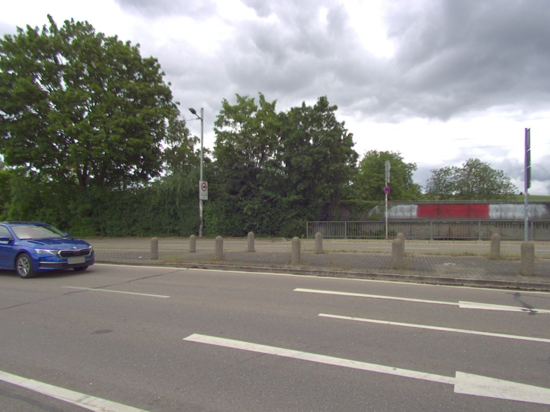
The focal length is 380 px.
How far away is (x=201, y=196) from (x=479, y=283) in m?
20.0

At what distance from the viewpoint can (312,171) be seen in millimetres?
24323

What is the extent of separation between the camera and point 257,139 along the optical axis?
26.6 metres

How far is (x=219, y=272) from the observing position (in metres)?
10.1

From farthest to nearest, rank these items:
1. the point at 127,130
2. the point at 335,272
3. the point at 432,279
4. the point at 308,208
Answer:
1. the point at 127,130
2. the point at 308,208
3. the point at 335,272
4. the point at 432,279

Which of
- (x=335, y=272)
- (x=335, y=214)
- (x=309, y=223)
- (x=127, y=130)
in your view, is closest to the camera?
(x=335, y=272)

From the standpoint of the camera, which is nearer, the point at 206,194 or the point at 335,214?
the point at 206,194

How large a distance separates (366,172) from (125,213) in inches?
1024

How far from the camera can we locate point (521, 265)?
9773mm

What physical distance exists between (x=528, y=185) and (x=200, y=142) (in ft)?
73.6

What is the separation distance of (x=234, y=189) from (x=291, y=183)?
540 cm

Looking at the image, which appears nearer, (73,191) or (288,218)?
(288,218)

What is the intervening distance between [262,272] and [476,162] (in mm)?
48495

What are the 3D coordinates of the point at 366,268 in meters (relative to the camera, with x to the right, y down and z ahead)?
(2.21, 1.47, 9.19)

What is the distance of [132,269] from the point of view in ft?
37.2

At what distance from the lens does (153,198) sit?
2640 centimetres

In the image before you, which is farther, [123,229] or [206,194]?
[123,229]

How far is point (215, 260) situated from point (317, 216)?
14.2m

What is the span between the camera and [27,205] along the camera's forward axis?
3073cm

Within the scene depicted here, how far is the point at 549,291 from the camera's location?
7.17 meters

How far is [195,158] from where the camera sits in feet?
93.8

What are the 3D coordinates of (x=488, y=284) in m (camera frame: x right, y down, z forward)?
(4.34, 1.54, 7.79)

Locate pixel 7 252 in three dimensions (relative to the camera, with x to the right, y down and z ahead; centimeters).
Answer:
(-703, 118, 994)
